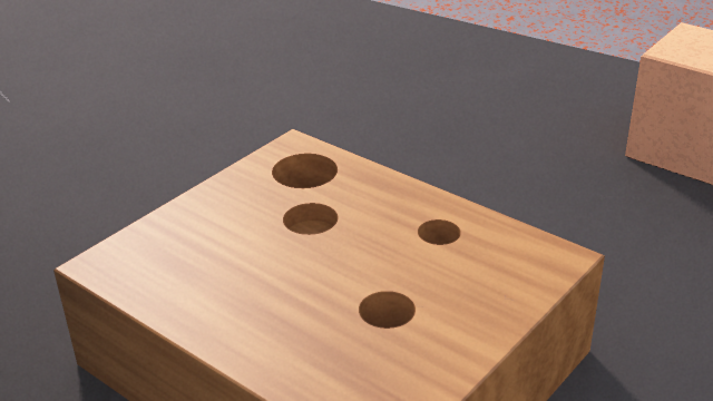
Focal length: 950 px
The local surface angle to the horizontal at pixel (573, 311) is 90°.
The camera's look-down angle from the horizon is 34°.
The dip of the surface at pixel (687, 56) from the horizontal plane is 0°.
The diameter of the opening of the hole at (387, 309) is 15 mm.
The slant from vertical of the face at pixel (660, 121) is 0°.
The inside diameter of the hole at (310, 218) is 16 mm.
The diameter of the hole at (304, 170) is 21 mm.
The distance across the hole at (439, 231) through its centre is 12 mm.
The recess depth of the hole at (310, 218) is 6 mm.
